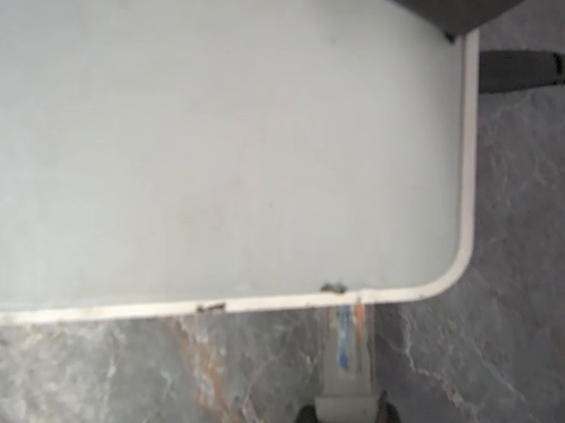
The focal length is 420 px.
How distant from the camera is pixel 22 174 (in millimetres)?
75

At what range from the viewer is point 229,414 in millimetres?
101

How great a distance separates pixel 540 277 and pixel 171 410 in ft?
0.306

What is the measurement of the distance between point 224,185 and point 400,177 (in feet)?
0.103

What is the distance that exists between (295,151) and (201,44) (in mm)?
23

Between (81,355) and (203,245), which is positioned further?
(81,355)

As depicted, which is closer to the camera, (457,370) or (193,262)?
(193,262)

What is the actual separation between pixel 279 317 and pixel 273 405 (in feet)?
0.065

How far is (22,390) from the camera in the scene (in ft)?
0.326

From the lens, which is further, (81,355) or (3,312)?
(81,355)

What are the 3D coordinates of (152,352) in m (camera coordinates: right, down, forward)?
(-0.027, 0.029, 0.099)

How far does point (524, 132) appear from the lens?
0.096 meters

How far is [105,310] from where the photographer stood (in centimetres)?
7.8

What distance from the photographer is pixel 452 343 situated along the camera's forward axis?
101mm

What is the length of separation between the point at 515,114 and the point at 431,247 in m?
0.045

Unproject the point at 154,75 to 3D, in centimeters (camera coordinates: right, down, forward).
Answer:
(-2.1, -2.1, 7.3)

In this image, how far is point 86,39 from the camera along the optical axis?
72mm

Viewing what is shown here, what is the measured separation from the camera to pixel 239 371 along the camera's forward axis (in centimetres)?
10.0

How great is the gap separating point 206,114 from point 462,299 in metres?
0.073

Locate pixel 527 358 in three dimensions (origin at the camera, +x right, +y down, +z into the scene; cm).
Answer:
(6.3, 3.6, 10.3)

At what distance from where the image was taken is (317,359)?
3.96 inches
